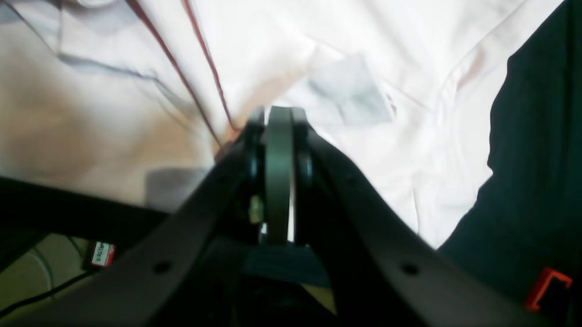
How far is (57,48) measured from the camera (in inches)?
6.68

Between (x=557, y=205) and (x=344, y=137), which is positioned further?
(x=557, y=205)

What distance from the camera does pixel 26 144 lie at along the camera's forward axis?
17.9cm

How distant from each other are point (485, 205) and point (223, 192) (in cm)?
25.1

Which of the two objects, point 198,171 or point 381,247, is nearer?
point 381,247

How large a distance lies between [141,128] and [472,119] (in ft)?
0.734

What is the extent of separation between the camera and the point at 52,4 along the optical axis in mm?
165

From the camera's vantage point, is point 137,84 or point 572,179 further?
point 572,179

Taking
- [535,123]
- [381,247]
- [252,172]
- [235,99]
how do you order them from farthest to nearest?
[535,123]
[235,99]
[252,172]
[381,247]

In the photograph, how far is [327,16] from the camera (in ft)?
0.601

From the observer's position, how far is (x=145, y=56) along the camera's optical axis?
175 millimetres

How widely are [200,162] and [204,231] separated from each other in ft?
0.462

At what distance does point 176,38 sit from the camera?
166 mm

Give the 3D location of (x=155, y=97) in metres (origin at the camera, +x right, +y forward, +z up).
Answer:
(-0.081, 0.188, 0.039)

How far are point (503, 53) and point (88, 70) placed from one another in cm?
25.3

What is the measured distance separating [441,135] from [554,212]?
152 mm

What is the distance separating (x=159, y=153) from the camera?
0.642 feet

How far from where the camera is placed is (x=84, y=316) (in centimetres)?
4.7

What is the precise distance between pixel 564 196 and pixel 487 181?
83 millimetres

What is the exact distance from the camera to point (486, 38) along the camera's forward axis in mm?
203

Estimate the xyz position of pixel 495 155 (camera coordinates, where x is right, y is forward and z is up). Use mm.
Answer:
(159, 250, 6)

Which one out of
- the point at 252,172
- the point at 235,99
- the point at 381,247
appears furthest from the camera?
the point at 235,99

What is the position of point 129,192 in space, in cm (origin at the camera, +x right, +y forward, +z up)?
(-10.1, 19.7, -1.8)
